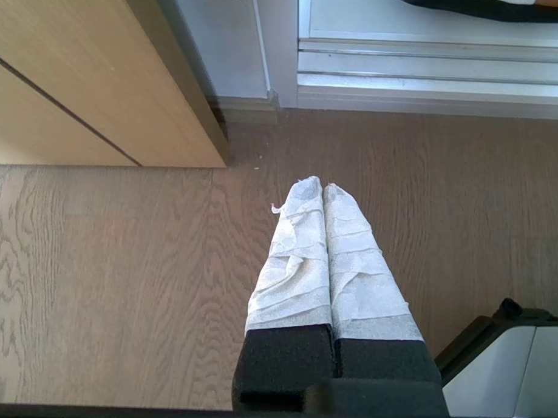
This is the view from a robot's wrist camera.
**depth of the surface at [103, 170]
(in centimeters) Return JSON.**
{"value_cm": 74.3}

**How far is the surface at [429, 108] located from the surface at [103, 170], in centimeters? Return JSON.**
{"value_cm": 62.1}

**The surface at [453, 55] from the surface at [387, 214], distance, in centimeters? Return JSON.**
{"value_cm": 30.2}

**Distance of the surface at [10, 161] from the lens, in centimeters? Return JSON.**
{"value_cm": 71.2}

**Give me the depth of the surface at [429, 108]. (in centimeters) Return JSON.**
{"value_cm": 73.5}

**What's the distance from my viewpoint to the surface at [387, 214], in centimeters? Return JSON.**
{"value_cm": 71.5}

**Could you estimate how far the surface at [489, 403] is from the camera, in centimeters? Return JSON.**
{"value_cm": 41.8}

